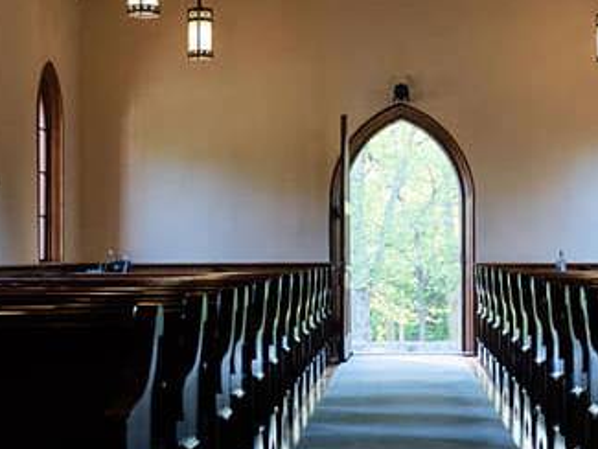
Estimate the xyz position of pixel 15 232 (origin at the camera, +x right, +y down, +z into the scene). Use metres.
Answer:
(-2.33, 0.07, 11.86)

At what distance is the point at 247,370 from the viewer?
5891 millimetres

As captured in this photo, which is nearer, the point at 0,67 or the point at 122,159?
the point at 0,67

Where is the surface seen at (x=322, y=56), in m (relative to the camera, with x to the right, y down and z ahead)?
(0.23, -1.63, 13.72)

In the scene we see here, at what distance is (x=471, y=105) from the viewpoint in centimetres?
1369

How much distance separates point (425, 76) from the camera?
539 inches

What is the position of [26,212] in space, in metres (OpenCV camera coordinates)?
(-2.30, -0.10, 12.20)

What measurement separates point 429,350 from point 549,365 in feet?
27.0

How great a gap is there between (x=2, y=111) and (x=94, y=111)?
2.48 metres

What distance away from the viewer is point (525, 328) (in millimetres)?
7672

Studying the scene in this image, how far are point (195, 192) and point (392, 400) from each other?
4.76 metres

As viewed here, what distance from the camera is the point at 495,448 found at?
7.09 m

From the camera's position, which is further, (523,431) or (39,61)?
(39,61)

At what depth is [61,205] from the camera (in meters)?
13.4

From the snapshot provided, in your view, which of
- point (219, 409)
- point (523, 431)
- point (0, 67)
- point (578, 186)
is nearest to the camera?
point (219, 409)

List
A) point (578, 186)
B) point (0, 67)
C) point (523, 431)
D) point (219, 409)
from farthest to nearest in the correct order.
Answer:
point (578, 186)
point (0, 67)
point (523, 431)
point (219, 409)

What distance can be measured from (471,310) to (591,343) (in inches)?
361

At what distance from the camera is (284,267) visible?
12.8 m

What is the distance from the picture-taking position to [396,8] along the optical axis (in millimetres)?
13715

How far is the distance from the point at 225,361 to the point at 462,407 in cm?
420

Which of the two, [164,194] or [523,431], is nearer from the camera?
[523,431]

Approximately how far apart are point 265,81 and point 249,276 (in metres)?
6.24

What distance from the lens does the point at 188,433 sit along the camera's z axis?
4.26m
